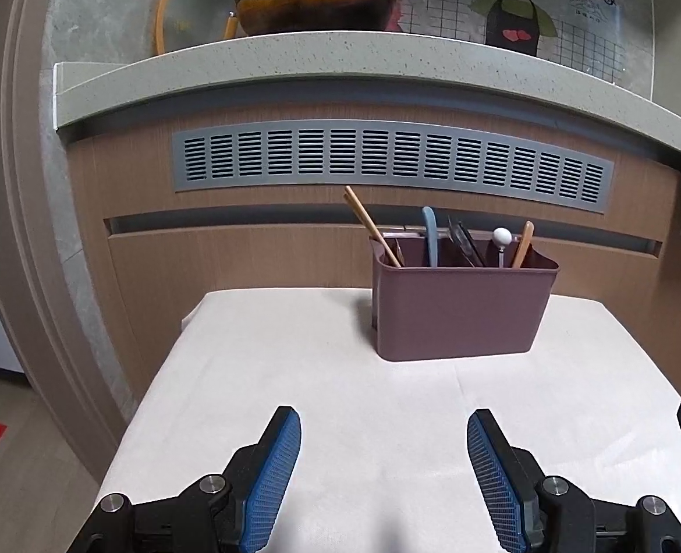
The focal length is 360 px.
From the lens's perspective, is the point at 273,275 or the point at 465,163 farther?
the point at 273,275

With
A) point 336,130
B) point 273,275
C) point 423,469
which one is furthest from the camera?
point 273,275

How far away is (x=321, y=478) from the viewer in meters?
0.231

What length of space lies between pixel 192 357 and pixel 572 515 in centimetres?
37.5

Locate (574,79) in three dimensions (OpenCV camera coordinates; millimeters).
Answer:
(272, -255, 322)

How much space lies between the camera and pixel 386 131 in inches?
15.68

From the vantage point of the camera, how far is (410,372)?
336 mm

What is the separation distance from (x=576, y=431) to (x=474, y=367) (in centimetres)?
12.6

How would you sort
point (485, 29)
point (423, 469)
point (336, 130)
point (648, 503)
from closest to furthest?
point (648, 503), point (423, 469), point (336, 130), point (485, 29)

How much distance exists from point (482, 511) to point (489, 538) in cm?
2.2

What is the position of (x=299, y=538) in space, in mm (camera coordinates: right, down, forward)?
(-32, 168, 186)

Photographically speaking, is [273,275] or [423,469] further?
[273,275]

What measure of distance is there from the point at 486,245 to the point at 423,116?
0.559 feet

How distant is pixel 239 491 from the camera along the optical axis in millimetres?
72

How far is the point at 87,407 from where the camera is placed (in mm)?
459

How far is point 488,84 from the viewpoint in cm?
34.2

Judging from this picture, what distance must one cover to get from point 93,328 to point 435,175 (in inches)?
22.70

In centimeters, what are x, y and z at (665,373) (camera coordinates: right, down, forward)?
(71.3, 19.1, 52.6)

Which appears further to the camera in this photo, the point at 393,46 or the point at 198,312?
the point at 198,312

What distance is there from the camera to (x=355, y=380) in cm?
32.8

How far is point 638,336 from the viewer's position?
1.612 ft

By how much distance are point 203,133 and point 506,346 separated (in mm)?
441

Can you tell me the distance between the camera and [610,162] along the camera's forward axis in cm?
38.0
